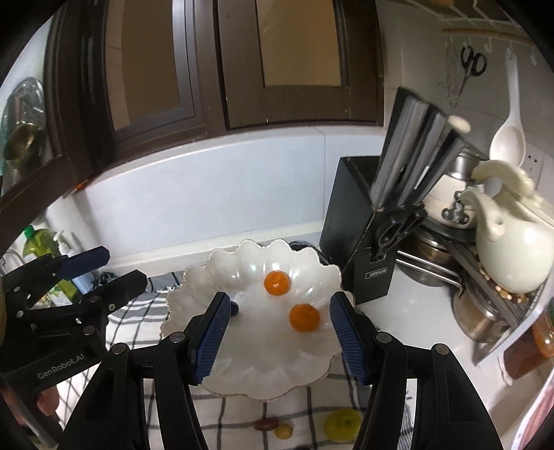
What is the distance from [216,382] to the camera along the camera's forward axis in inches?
8.37

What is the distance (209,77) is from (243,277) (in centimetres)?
39.6

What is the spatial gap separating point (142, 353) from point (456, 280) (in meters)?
0.42

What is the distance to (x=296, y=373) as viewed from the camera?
0.792 feet

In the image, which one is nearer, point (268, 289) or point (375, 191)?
point (375, 191)

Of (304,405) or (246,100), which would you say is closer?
(304,405)

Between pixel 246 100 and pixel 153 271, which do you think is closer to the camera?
pixel 246 100

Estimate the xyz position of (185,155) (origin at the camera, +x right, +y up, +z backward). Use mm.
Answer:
(-166, 145, -327)

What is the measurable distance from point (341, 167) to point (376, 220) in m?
0.09

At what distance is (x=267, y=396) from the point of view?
0.18 m

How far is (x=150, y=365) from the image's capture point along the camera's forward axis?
6.1 centimetres

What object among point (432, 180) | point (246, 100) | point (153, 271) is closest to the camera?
point (432, 180)

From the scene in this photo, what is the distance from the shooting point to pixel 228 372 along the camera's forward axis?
251 millimetres

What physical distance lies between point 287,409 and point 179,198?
39.6 centimetres

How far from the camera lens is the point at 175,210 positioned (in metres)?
0.38

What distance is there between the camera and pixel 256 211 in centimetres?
42.5

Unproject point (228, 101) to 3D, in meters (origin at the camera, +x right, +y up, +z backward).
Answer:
(-0.100, 0.261, -0.339)

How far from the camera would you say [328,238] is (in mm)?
389

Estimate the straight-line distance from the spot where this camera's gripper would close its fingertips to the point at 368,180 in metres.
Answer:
0.19

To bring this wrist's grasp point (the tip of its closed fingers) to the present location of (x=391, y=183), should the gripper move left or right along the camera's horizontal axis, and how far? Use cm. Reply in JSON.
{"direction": "right", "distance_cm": 11.2}

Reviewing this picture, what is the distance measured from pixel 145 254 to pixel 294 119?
1.445 feet

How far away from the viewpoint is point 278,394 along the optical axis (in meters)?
0.19

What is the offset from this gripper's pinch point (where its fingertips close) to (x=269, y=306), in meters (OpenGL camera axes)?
(-0.020, -0.081, -0.226)

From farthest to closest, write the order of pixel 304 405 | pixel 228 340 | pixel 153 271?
pixel 153 271, pixel 228 340, pixel 304 405

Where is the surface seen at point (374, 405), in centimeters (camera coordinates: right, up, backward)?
(2.8, -5.0, -4.4)

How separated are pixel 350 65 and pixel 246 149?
0.30 meters

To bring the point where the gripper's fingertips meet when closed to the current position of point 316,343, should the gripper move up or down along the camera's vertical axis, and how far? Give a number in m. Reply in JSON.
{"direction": "down", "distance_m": 0.118}
